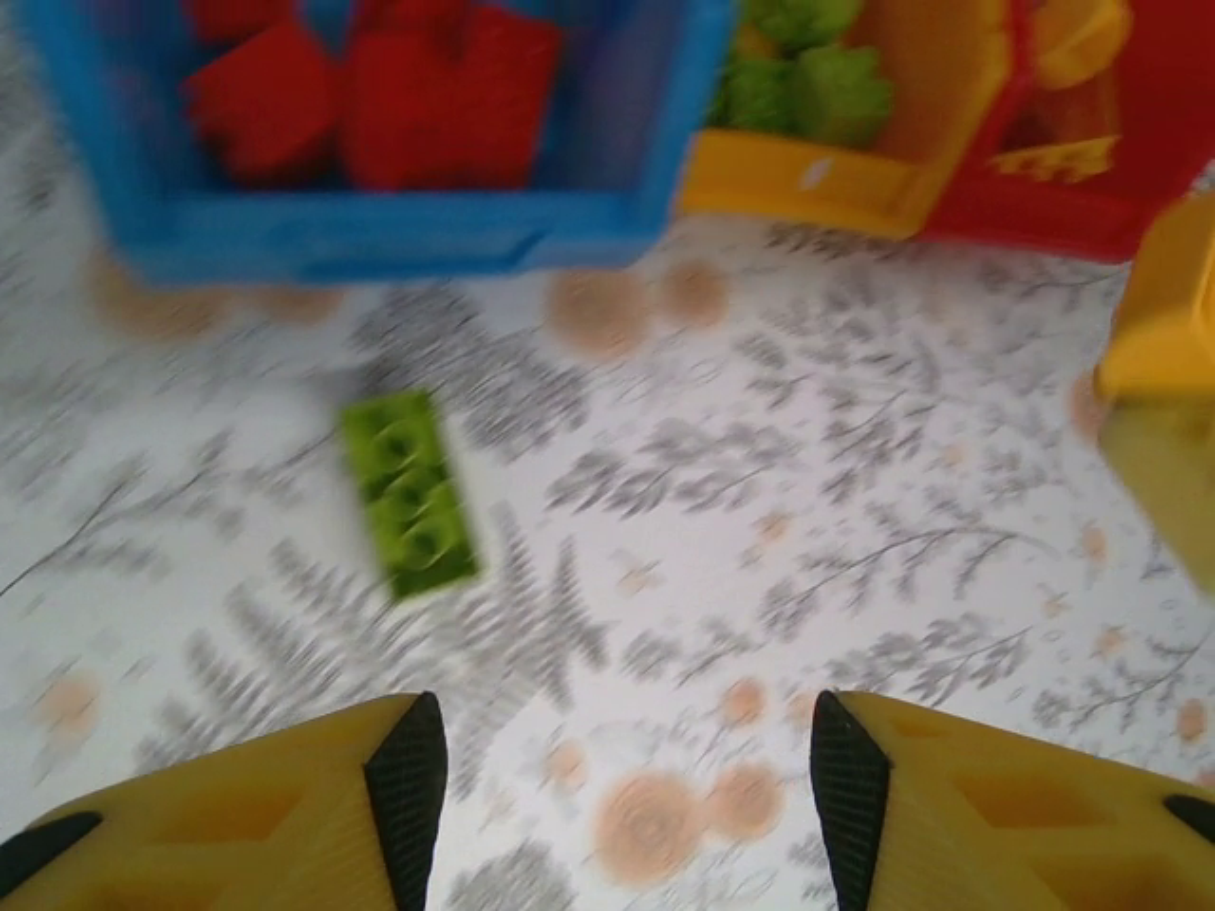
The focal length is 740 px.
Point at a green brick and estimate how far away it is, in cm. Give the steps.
Location: (393, 445)
Endpoints: (381, 400), (436, 588)
Apparent size = √((436 − 381)² + (588 − 400)²) = 196 px
Physical size ≈ 6.2 cm
Distance from the camera = focal length × physical size / apparent size = 740 × 6.2 / 196 = 23.4 cm
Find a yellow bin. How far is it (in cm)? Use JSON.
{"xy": [946, 48], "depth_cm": 27.1}
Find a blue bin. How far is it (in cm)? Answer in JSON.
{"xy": [638, 67], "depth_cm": 20.7}
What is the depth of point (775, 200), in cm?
27.4
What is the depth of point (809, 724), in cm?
29.6
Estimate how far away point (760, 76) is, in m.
0.293
